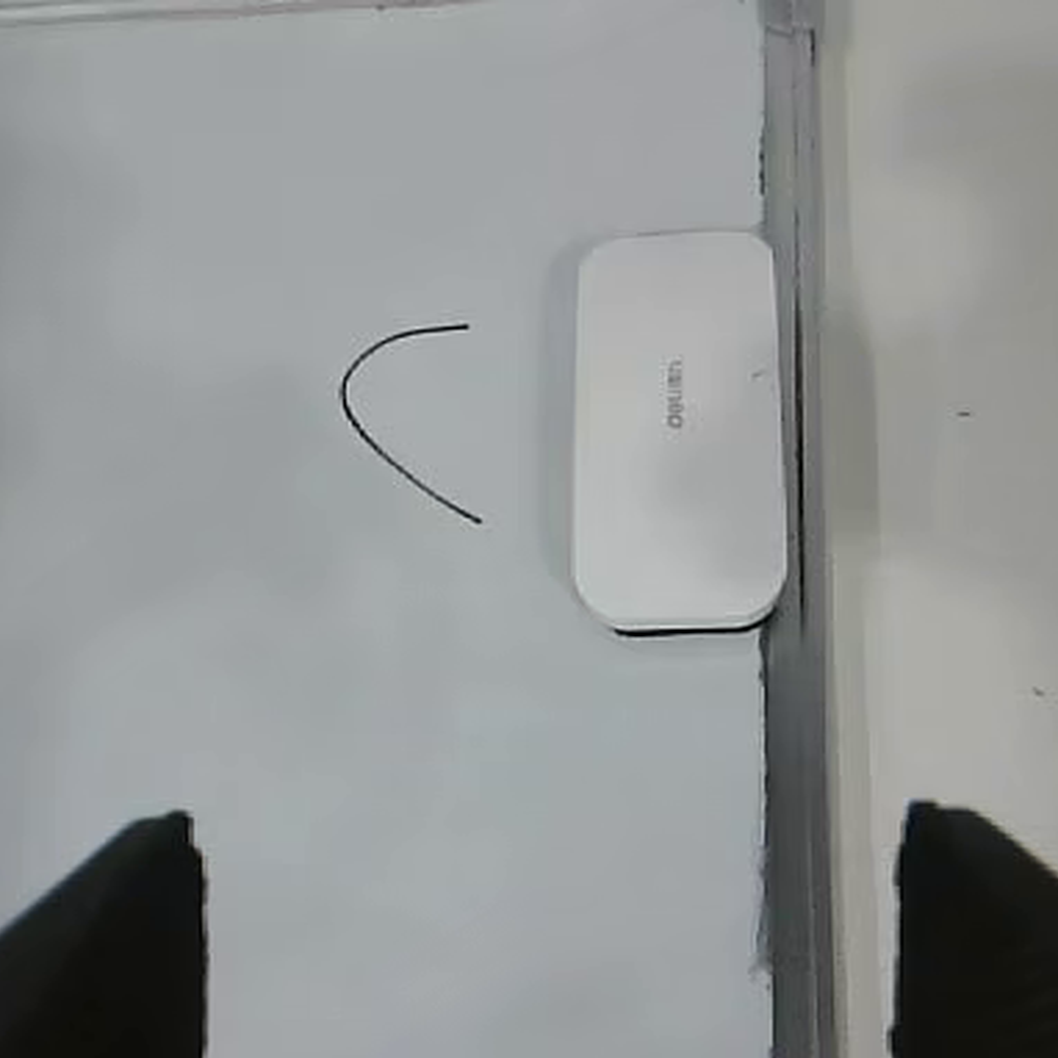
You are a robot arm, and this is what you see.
- the white eraser seen at 679,505 width: 58mm
